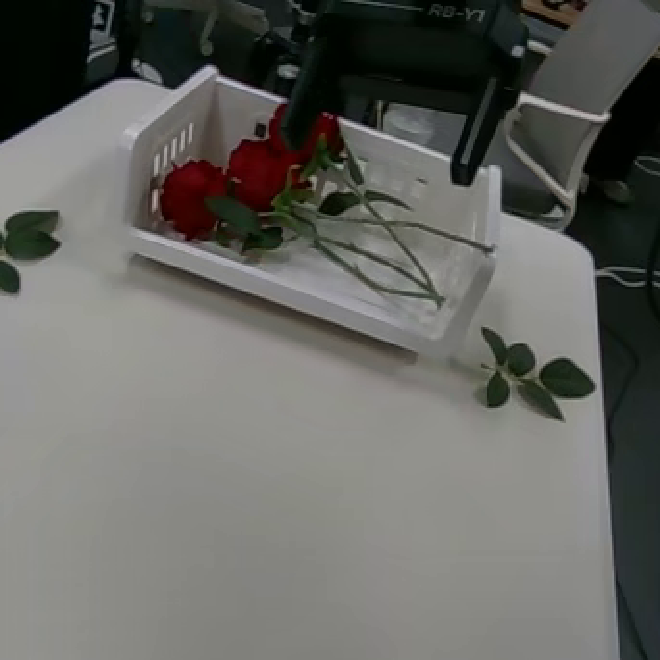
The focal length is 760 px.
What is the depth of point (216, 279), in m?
0.729
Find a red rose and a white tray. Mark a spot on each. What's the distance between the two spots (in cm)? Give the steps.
Red rose: pixel (185, 195), depth: about 75.1 cm
White tray: pixel (208, 114), depth: about 87.9 cm
Difference in the image plane: about 13.2 cm
Depth difference = 87.9 - 75.1 = 12.8 cm
Straight-line distance = sqrt(difference in the image plane^2 + depth difference^2) = sqrt(13.2^2 + 12.8^2) = 18.4 cm
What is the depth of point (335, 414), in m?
0.660
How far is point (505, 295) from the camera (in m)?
0.896
